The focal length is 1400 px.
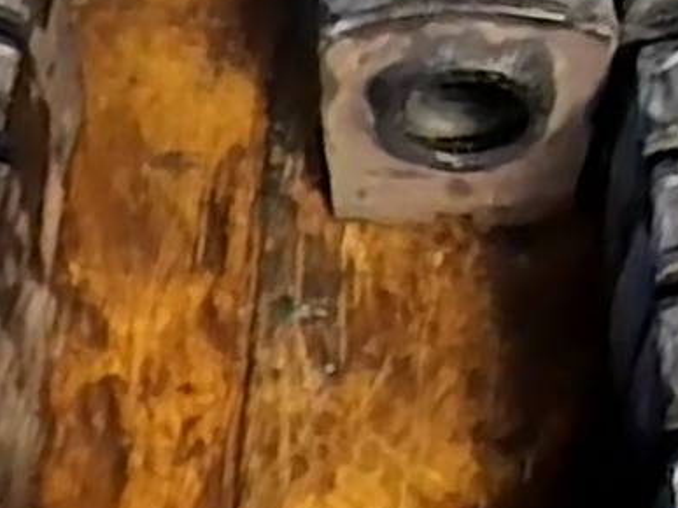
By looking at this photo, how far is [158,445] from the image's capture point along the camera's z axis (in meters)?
0.81

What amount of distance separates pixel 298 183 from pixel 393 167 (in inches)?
3.45

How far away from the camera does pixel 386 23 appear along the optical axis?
0.74m

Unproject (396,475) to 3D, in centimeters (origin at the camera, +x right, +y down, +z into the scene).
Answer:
(3.2, 12.4, 79.0)

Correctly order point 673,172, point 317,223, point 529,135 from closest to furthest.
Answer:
point 673,172
point 529,135
point 317,223

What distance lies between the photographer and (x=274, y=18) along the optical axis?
0.99m

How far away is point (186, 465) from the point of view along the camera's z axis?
2.609ft

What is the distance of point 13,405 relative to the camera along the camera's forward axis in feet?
2.35

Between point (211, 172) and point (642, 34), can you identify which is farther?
point (211, 172)

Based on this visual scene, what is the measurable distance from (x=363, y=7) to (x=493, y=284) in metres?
0.21

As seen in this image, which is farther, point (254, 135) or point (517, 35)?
point (254, 135)

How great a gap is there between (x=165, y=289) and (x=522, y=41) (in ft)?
0.89

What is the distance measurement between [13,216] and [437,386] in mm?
264

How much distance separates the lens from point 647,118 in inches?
28.54

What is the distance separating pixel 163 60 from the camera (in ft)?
3.17

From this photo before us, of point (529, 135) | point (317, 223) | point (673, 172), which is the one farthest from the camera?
point (317, 223)

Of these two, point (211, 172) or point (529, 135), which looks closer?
point (529, 135)

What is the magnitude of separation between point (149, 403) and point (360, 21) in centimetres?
25.5

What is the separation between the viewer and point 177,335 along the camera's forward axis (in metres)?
0.84

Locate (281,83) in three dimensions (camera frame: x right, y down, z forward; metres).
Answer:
(-0.040, -0.117, 0.953)

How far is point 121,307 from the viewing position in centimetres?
85.1

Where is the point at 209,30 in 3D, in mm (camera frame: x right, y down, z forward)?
(-91, -157, 981)

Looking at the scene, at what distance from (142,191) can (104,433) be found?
0.557 ft
